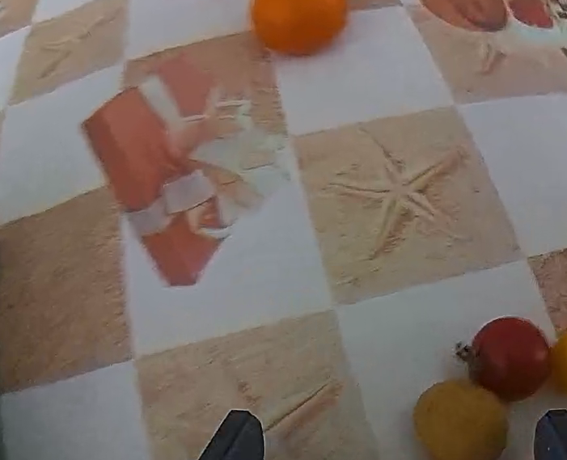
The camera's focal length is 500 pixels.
From where the picture was taken, the spot at (283,180) is about 6.7 inches away.
The camera is separated from the spot at (40,159) by 7.5 inches.
The depth of the spot at (213,318) is 5.9 inches.
The range from the camera to the spot at (233,348) is 5.7 inches.
Relative to the camera, the spot at (361,29) sits at a depth of 8.0 inches.
Measured point to point, the spot at (361,29) and the spot at (213,318) are 5.4 inches apart.
